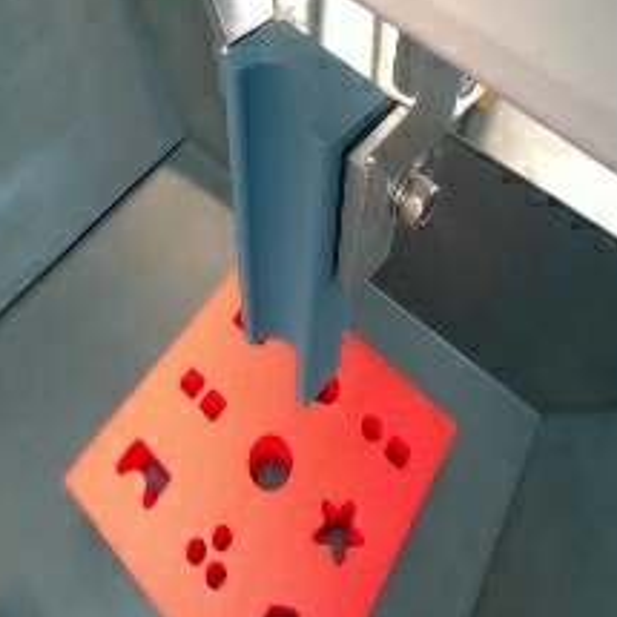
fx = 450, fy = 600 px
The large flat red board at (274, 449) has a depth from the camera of 15.1 in.
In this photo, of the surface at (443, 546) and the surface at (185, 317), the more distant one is the surface at (185, 317).
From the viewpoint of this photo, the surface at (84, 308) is 18.6 in away.
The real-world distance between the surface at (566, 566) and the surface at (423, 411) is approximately 5.2 in.
